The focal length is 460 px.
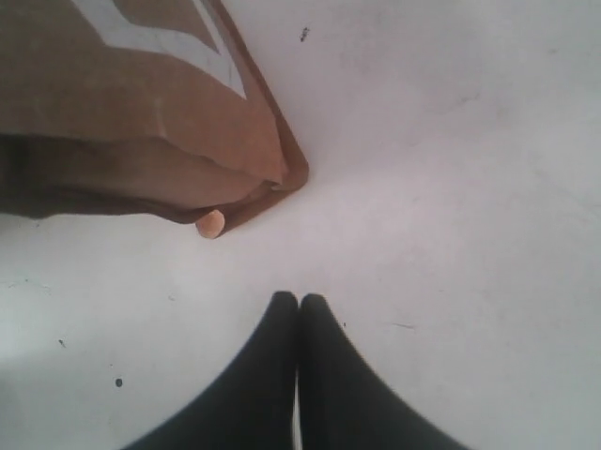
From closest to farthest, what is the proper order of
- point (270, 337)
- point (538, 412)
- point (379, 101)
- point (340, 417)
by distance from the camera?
point (340, 417) → point (270, 337) → point (538, 412) → point (379, 101)

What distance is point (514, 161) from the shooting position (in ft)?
0.623

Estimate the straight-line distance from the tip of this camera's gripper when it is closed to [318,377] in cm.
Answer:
4.1

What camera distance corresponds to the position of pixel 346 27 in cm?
22.2

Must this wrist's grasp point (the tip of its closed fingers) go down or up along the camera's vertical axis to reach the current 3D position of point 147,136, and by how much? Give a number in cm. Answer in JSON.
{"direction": "up", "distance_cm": 4.9}

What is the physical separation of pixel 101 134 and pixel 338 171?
0.413ft

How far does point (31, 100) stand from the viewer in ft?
0.310

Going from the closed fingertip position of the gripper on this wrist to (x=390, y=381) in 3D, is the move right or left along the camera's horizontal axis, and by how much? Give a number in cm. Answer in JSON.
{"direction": "right", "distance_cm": 3.8}

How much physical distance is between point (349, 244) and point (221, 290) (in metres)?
0.068

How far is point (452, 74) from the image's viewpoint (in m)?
0.203

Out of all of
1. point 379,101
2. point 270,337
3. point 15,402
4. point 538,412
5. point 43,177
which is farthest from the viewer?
point 15,402

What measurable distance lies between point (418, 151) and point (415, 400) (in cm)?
10.5

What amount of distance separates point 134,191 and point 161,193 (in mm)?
12

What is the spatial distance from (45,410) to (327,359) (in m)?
0.234

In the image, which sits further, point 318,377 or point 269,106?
point 269,106

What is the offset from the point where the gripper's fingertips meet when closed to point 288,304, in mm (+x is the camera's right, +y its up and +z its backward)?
(-2, 9, 11)

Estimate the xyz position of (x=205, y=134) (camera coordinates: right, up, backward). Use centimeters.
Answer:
(-2.8, 2.1, -13.8)

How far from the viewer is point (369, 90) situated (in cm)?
21.4

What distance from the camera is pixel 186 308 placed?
231mm

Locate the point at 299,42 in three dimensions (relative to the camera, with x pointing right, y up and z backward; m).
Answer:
(-0.001, 0.081, -0.229)

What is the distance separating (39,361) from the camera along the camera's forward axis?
0.842ft

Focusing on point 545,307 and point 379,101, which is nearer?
point 545,307

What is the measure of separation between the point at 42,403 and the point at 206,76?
8.35 inches

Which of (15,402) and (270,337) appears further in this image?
(15,402)

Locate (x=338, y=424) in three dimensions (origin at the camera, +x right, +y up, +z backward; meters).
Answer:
(0.005, -0.030, -0.065)

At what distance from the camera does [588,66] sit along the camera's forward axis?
185 mm

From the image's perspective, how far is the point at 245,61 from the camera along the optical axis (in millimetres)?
225
